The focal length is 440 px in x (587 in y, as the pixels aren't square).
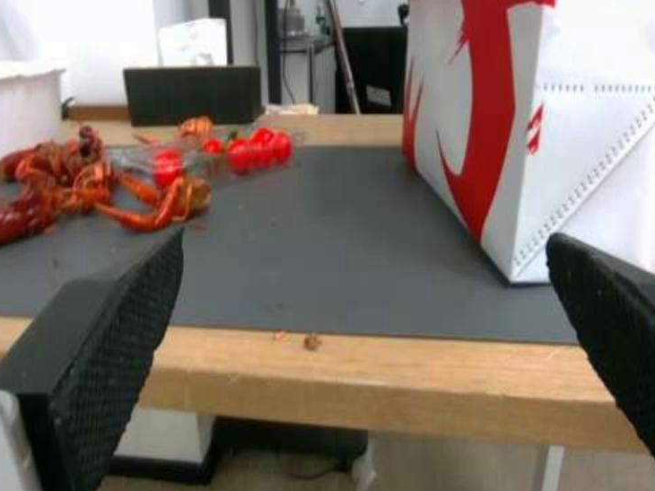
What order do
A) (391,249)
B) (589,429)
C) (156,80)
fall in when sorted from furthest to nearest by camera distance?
(156,80) → (391,249) → (589,429)

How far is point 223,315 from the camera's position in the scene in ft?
0.905

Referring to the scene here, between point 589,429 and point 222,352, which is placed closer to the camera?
point 589,429

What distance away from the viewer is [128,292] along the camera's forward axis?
0.091 metres

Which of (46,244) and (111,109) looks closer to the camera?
(46,244)

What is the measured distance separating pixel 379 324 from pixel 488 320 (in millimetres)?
64

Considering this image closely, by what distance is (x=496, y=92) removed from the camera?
0.288m

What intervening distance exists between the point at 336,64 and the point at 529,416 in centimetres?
275.1

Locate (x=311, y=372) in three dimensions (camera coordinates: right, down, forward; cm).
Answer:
(-0.8, 4.9, 22.8)

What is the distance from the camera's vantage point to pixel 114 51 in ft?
2.784

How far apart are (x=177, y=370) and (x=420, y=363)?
0.430 ft

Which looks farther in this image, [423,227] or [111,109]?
[111,109]

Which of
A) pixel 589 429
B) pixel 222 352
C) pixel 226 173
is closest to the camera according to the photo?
pixel 589 429

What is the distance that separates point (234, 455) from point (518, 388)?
4.091ft

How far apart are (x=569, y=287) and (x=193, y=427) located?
1264mm

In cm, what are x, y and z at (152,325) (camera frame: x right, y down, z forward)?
(-4.1, 1.4, 10.3)

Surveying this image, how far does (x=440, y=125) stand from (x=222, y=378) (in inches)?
10.36

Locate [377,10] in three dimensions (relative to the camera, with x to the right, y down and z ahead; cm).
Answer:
(32.8, -116.0, 279.6)

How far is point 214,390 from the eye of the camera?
0.237 m

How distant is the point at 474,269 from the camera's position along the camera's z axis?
0.308m

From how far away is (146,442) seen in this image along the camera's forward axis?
50.84 inches

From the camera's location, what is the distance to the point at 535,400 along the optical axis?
0.668 feet

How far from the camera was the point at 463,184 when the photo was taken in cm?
35.0
